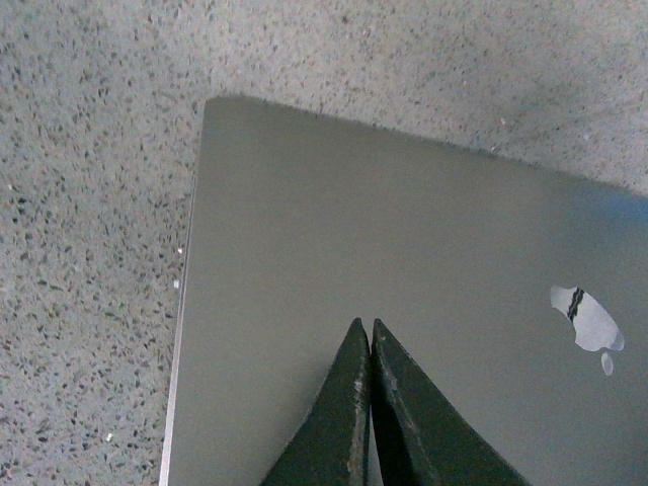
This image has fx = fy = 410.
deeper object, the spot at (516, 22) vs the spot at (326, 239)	the spot at (516, 22)
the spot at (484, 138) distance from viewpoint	9.3 in
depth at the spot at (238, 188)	6.8 in
